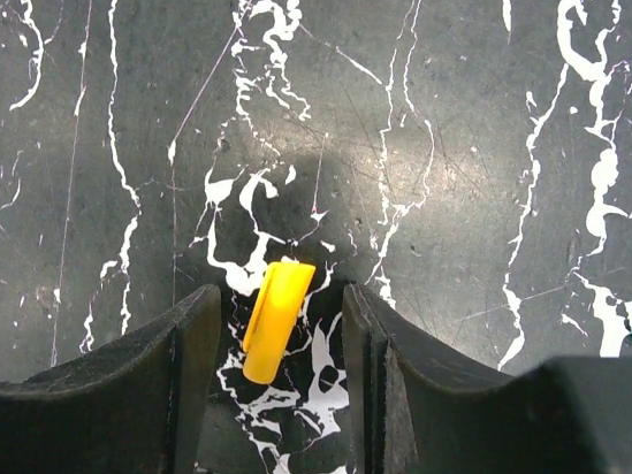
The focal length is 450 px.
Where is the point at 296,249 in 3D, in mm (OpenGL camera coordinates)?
(-7, -4, -151)

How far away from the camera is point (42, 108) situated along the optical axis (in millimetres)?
144

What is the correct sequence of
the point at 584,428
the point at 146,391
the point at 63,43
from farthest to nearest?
the point at 63,43, the point at 146,391, the point at 584,428

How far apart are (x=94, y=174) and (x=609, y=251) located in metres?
0.173

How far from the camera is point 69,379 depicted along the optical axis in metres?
0.068

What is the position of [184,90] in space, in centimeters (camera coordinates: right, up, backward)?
(-4.2, 4.7, -14.4)

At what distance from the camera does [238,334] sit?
15.3cm

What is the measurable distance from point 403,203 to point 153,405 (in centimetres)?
10.1

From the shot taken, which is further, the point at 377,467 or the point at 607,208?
the point at 607,208

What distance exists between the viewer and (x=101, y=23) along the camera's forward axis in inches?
5.56

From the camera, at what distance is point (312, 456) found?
6.26 inches

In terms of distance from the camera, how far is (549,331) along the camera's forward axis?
0.156 m

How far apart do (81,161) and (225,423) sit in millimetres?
102

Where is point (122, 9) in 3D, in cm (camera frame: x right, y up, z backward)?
(-6.1, 7.2, -14.1)

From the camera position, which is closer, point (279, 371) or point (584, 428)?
point (584, 428)

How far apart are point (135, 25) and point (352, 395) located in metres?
0.130

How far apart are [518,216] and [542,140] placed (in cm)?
2.6

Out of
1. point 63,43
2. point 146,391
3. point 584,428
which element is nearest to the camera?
point 584,428

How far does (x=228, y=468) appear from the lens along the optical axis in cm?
15.9

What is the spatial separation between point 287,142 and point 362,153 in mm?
25

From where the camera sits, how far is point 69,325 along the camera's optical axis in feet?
0.498

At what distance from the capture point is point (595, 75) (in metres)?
0.147

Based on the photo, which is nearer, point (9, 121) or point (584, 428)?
point (584, 428)
